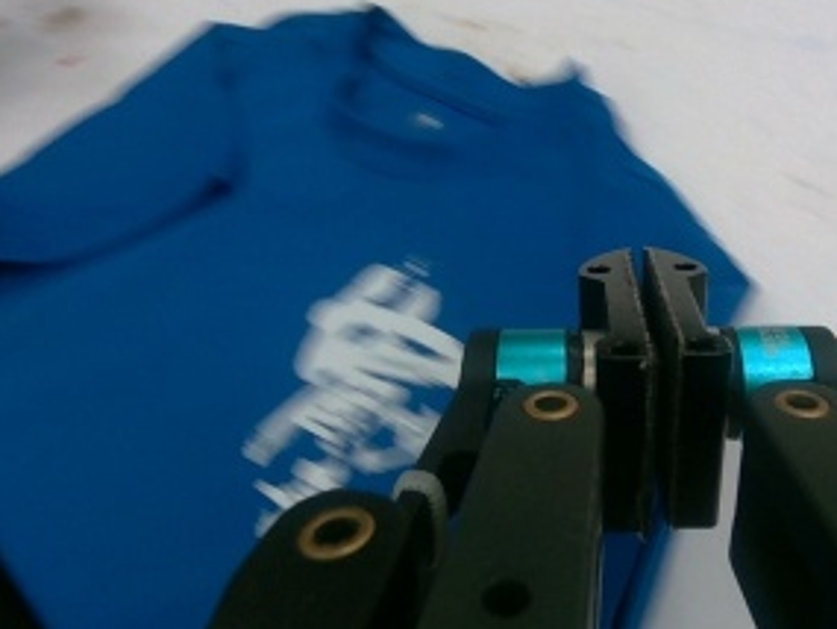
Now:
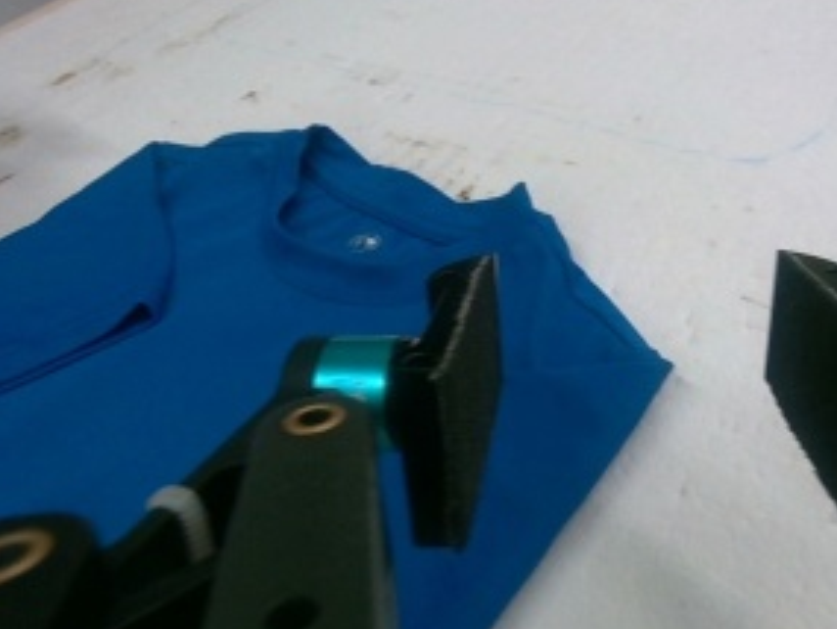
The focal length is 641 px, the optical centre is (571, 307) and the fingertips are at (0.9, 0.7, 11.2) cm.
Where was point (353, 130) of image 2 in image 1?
[402, 8]
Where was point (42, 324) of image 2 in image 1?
[129, 198]
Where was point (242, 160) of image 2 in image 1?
[301, 42]
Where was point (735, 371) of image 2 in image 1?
[797, 260]
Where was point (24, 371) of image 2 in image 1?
[120, 240]
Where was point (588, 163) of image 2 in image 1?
[640, 43]
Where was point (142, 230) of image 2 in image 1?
[211, 111]
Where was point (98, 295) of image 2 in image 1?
[177, 171]
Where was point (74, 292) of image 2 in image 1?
[155, 169]
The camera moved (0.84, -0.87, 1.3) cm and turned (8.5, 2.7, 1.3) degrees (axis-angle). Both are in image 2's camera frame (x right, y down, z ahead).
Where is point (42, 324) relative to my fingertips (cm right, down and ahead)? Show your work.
In image 1: (129, 198)
Lens distortion: small
Corrected for the turn = (129, 198) rotated by (-8.5, -2.7, -1.3) degrees = (88, 303)
Shift in x = 88 - 42 = 46 px
Pixels from centre = 88 - 571 = -483 px
Depth = (focal length * move right - pixels from centre * move ahead) / shift = (641 * 0.84 - (-483) * 1.3) / 46 = (538.44 - (-627.9)) / 46 = 1166.34 / 46 = 25.4 cm
Right of the camera: about -21.2 cm
Down from the camera: about 0.7 cm
Offset = (right, down, depth) - fingertips = (-21.2, 0.7, 25.4) - (0.9, 0.7, 11.2) = (-22.1, 0.0, 14.2) cm
Between the fingers? no
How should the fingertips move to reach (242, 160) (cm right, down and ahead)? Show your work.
In image 1: (301, 42)
Lens distortion: small
Corrected for the turn = (301, 42) rotated by (-8.5, -2.7, -1.3) degrees = (274, 150)
Shift in x = 274 - 242 = 32 px
Pixels from centre = 274 - 571 = -297 px
Depth = (focal length * move right - pixels from centre * move ahead) / shift = (641 * 0.84 - (-297) * 1.3) / 32 = (538.44 - (-386.1)) / 32 = 924.54 / 32 = 28.9 cm
Right of the camera: about -15.0 cm
Down from the camera: about -6.7 cm
Offset = (right, down, depth) - fingertips = (-15.0, -6.7, 28.9) - (0.9, 0.7, 11.2) = (-15.9, -7.4, 17.7) cm
Between the fingers? no
